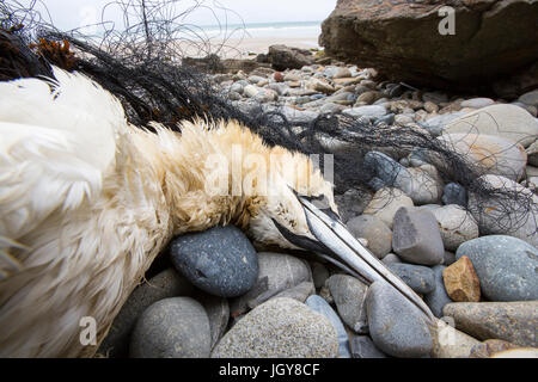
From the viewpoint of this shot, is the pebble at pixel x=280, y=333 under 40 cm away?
yes

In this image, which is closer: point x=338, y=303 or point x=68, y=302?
point x=68, y=302

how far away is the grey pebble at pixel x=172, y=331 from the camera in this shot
26.6 cm

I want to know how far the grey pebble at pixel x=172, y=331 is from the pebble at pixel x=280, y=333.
7.7 cm

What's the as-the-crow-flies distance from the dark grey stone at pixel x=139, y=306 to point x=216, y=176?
12.3 cm

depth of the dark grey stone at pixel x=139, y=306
30.0 cm

